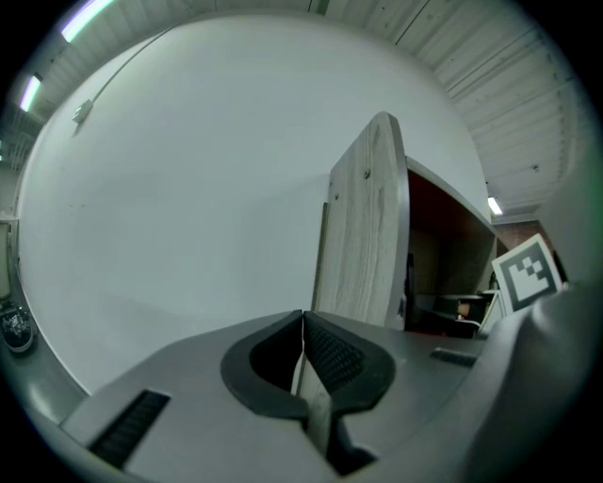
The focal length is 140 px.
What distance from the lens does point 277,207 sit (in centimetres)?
19.1

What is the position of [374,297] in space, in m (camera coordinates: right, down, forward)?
(0.048, 0.038, 0.086)

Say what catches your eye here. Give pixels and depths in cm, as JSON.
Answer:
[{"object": "white wall", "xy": [188, 190], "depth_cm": 16.4}, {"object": "side panel", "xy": [364, 236], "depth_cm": 10.9}]

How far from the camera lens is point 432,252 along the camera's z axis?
0.254 m

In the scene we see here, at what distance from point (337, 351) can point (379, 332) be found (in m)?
0.025

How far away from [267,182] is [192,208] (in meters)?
0.111

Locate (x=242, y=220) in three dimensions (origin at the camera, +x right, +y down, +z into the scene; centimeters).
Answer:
(-8.0, -2.8, 18.2)

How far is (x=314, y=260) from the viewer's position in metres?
0.202

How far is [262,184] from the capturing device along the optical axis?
187mm

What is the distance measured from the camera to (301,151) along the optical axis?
0.197 m

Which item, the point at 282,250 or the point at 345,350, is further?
the point at 282,250

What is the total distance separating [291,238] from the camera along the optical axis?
195mm

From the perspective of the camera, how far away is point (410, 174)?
0.085m

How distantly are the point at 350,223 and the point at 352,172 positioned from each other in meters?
0.056

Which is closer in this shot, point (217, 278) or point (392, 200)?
point (392, 200)

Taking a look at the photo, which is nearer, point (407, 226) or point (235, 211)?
point (407, 226)

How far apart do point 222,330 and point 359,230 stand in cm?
12.1

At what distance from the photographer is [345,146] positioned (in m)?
0.210
